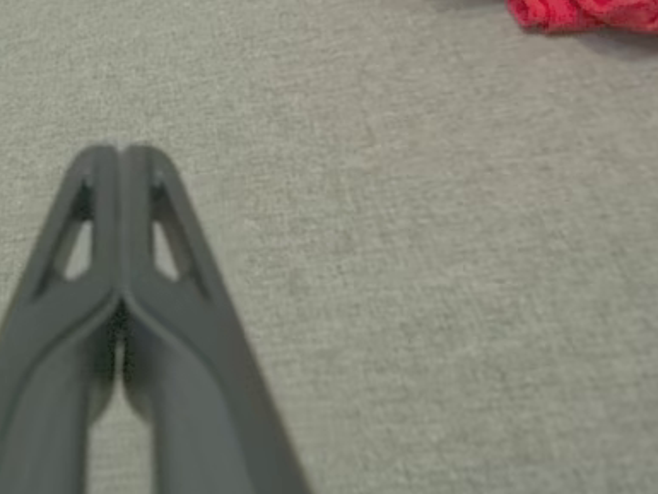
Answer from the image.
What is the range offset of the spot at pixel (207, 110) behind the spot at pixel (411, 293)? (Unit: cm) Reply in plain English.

Looks like 5.3 centimetres.

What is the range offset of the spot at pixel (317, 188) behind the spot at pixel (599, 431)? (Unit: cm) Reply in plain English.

Looks like 4.9 centimetres.

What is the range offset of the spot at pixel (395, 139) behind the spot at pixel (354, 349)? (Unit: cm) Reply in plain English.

Looks like 4.5 centimetres.

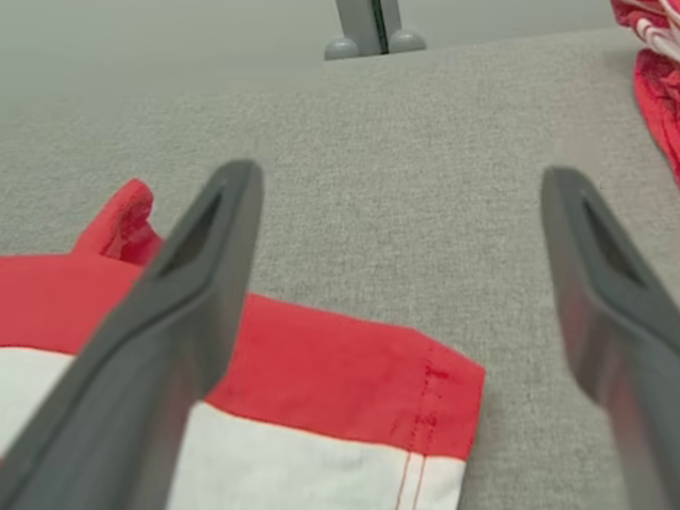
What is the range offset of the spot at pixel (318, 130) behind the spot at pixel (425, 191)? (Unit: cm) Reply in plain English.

Looks like 6.3 centimetres.

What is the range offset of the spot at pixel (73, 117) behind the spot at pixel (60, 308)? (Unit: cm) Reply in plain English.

Looks like 23.3 centimetres.

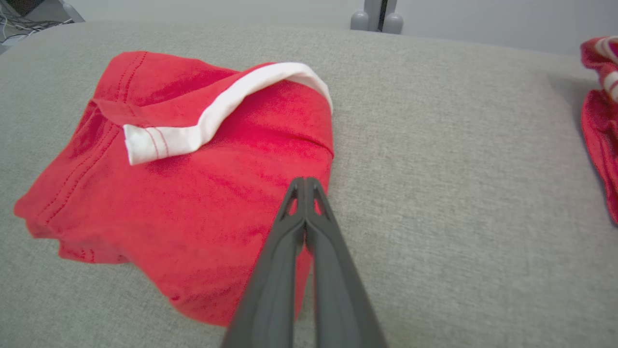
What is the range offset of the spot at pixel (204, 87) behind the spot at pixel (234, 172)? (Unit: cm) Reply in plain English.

Looks like 3.6 centimetres.

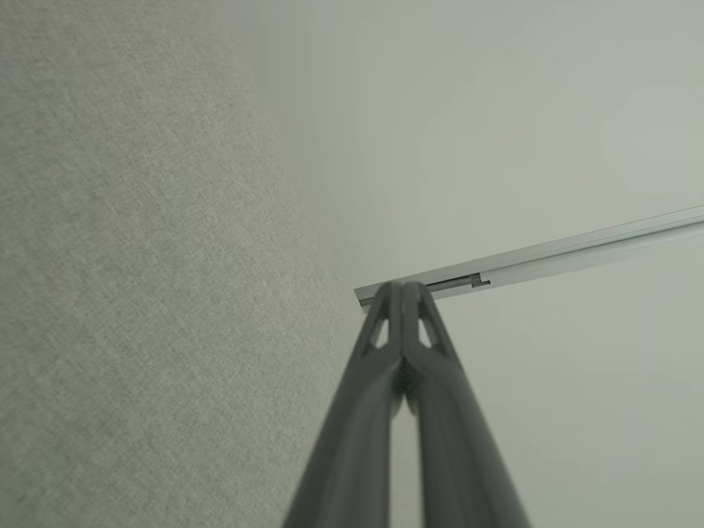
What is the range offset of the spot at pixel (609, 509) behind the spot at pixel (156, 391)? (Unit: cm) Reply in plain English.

Looks like 74.5 centimetres.

